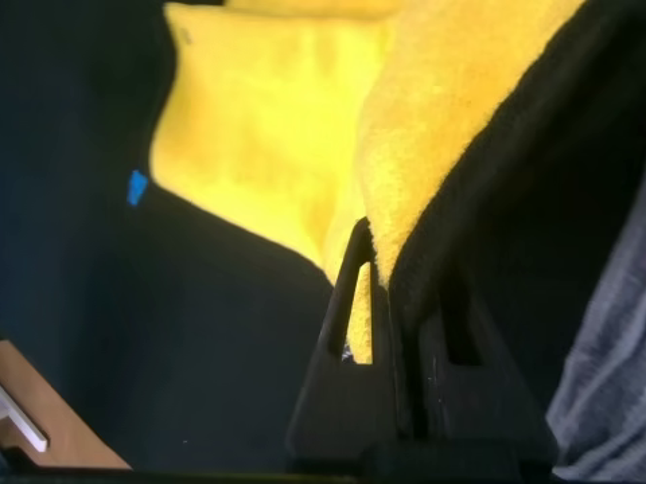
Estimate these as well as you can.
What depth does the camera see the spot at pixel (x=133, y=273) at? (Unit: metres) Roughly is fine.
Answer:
0.35 m.
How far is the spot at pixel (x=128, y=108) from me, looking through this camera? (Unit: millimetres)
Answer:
337 mm.
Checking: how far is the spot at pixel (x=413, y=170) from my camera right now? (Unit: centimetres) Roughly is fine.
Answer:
11 cm.
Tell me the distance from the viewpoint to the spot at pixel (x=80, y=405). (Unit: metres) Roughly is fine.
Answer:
0.41 m.
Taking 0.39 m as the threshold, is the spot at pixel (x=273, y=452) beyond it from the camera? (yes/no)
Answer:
No.
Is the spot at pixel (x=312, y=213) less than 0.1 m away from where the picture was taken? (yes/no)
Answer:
No.
